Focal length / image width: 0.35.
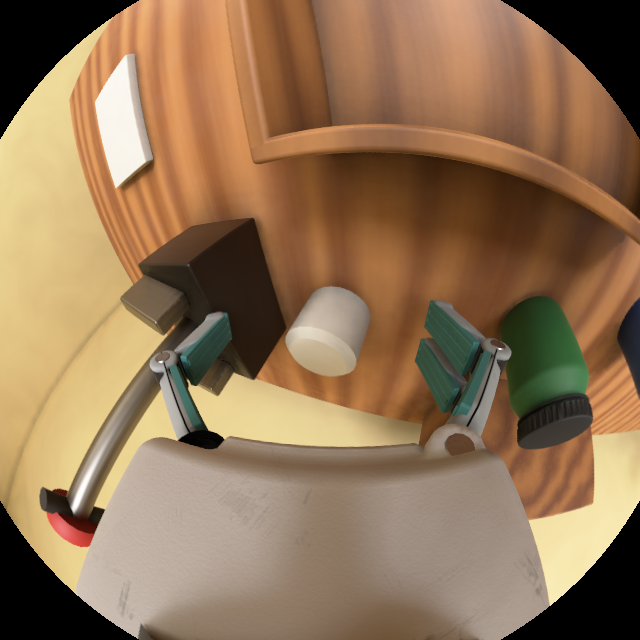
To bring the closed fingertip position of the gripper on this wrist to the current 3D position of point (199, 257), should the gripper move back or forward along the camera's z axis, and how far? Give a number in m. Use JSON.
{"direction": "back", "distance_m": 0.020}

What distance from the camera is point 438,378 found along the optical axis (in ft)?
0.341

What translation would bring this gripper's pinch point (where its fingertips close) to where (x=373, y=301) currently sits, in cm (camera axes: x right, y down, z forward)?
(3.7, -2.0, 3.6)

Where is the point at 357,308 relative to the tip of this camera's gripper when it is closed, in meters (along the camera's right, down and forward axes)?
(0.024, -0.014, 0.032)

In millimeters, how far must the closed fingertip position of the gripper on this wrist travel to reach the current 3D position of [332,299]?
36

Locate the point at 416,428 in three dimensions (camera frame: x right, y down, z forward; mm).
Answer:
(203, 228, 397)

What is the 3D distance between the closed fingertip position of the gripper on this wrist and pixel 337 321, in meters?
0.019

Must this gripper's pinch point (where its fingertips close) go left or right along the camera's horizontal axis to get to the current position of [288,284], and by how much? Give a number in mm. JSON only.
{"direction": "left", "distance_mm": 31}

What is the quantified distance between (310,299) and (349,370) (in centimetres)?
6.2

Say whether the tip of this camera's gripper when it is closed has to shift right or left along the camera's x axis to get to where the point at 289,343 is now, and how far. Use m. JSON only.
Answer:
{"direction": "left", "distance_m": 0.026}

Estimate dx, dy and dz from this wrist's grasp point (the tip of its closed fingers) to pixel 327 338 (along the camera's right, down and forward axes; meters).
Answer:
(0.001, 0.006, 0.010)

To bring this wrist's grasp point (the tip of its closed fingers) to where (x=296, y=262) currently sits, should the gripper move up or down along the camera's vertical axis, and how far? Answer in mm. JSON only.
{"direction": "up", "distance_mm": 50}

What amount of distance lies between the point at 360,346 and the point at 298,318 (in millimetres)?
49

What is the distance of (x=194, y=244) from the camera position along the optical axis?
12.7cm

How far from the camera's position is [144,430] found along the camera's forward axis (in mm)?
431

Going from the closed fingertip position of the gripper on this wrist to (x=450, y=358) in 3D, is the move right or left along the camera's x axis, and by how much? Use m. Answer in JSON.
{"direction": "right", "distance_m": 0.059}

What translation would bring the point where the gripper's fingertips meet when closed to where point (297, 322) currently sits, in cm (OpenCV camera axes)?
(-1.9, -0.4, 2.4)

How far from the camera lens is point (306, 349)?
0.154 m

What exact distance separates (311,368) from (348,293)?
6.5 cm

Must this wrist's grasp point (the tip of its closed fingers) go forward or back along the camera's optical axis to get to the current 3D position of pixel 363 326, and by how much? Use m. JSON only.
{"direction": "forward", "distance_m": 0.032}
